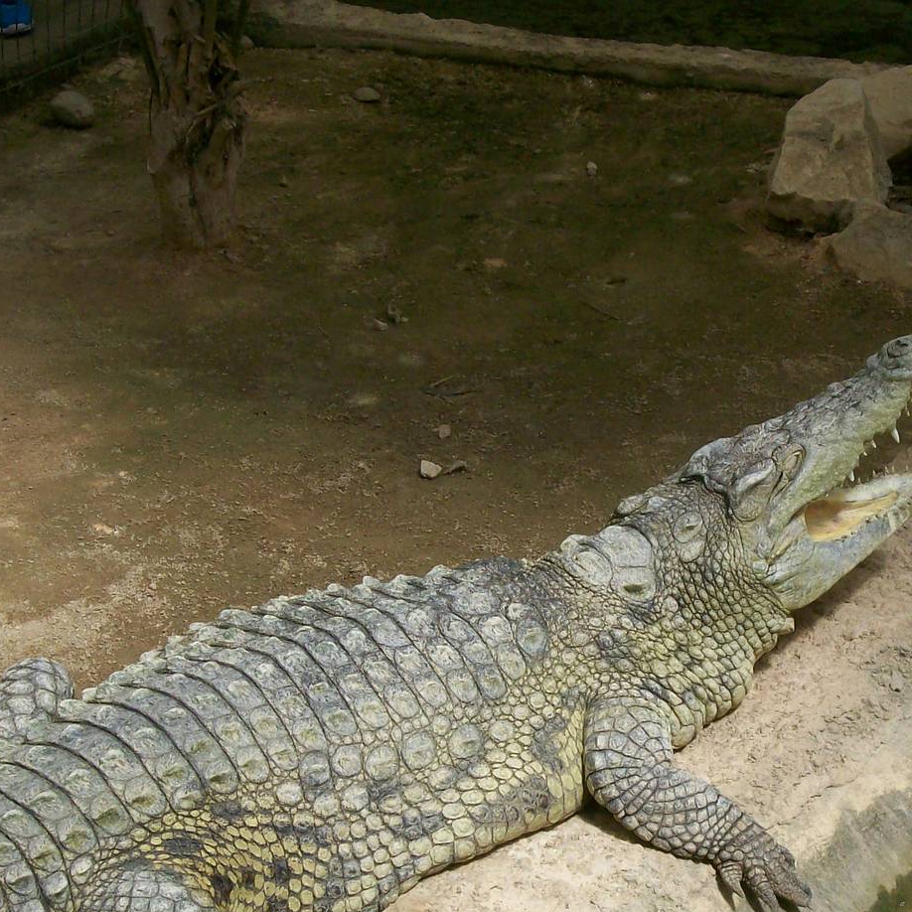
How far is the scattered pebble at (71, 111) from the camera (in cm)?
503.1
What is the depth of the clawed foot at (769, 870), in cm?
278.5
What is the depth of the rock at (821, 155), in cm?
451.3
